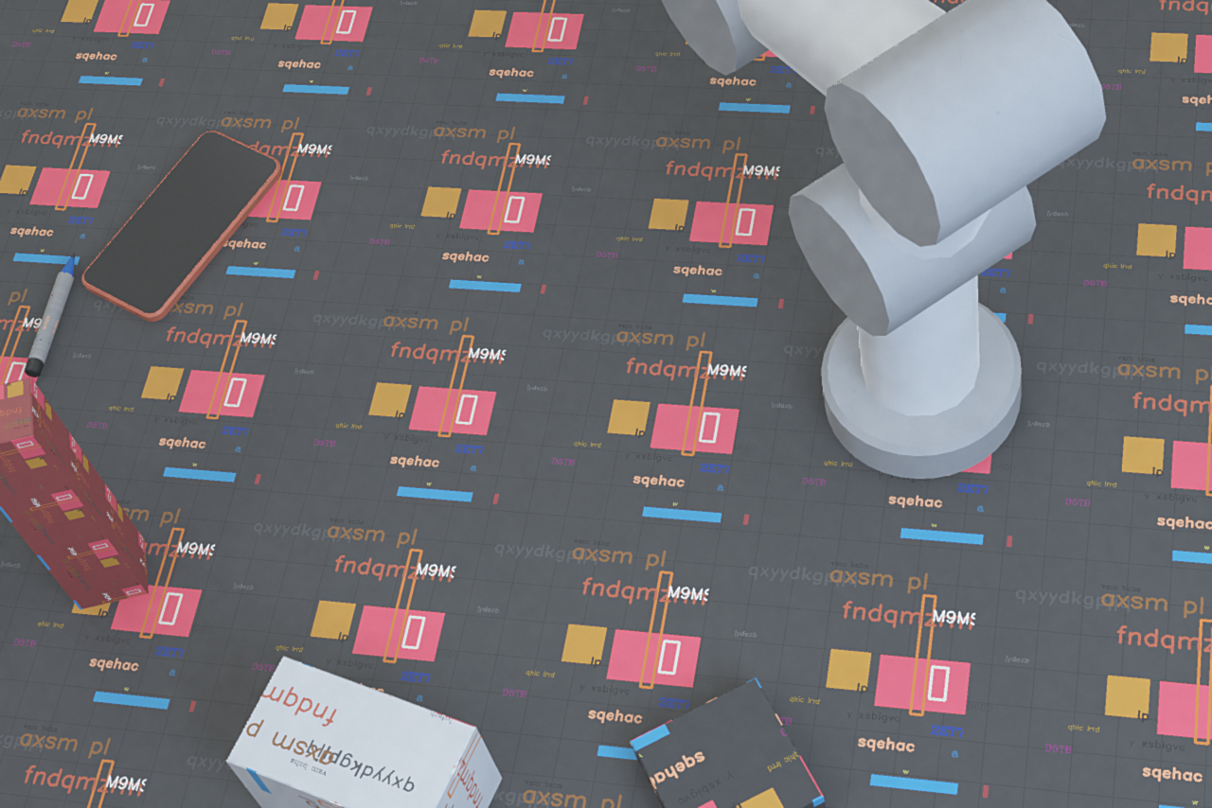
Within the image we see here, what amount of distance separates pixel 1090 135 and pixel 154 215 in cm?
70.3

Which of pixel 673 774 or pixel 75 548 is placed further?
pixel 75 548

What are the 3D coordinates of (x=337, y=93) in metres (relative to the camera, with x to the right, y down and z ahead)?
(-0.186, -0.216, 1.557)

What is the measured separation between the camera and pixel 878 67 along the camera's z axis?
1.036 meters

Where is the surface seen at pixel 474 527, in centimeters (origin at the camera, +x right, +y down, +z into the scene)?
(-7.9, 7.5, 135.9)

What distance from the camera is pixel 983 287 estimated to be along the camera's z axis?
4.571ft

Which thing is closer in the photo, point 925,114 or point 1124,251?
point 925,114

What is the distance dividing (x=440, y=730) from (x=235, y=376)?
0.340 metres

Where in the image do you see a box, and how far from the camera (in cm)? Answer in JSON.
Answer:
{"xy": [64, 503], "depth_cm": 127.0}

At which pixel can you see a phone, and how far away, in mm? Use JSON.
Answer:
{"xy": [182, 225], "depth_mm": 1506}

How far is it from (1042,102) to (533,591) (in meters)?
0.462

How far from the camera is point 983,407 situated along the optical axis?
51.52 inches

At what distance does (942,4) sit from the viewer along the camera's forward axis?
4.974 ft

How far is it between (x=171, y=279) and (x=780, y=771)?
1.783 feet

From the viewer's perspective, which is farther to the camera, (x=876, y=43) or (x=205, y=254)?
(x=205, y=254)

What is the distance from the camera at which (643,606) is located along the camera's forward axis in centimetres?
131.4

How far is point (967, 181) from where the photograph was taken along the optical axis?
102.3 cm

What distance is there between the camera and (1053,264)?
1.394 metres

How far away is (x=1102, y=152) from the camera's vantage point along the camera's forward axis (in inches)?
56.39
